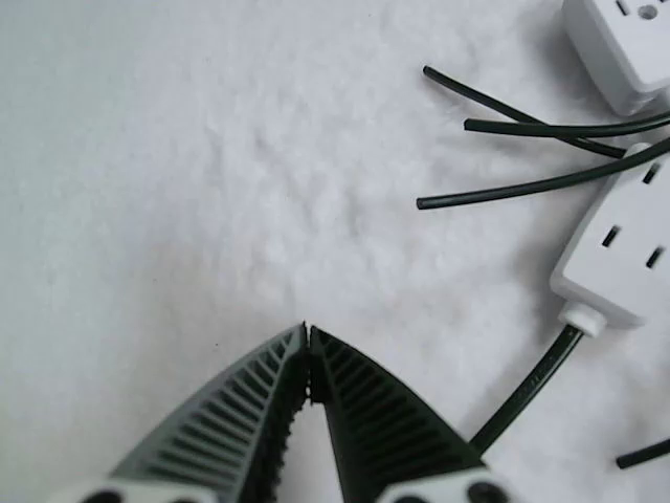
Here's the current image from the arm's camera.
Is point (70, 92) at a shallower depth than point (10, 419)?
a. No b. Yes

a. No

What distance separates point (370, 138) from the camera?
a. 0.048 m b. 0.094 m c. 0.024 m d. 0.185 m

d. 0.185 m

Could you estimate how far point (417, 188) is from the camera?
a. 0.173 m b. 0.261 m

a. 0.173 m

Give the depth of point (273, 267) relative to the camera.
a. 0.335 m b. 0.181 m

b. 0.181 m

what is distance of point (483, 285) to the camera
a. 0.157 m b. 0.087 m

a. 0.157 m

